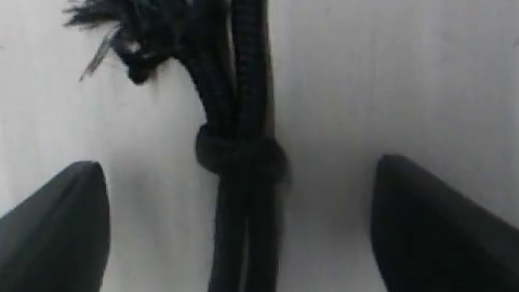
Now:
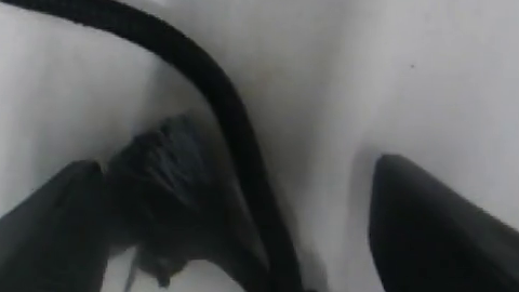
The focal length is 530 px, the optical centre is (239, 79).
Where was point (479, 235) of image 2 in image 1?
on the gripper
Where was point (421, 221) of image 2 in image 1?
on the gripper
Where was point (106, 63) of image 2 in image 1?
out of view
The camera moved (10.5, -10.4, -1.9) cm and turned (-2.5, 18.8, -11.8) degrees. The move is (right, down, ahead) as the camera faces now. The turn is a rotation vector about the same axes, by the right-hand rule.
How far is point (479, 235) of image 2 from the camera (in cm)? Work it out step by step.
In image 1: it moves with the camera, so can't triangulate
Estimated depth ~ 8.1 cm
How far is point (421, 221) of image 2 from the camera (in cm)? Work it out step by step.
In image 1: it moves with the camera, so can't triangulate
Estimated depth ~ 8.8 cm
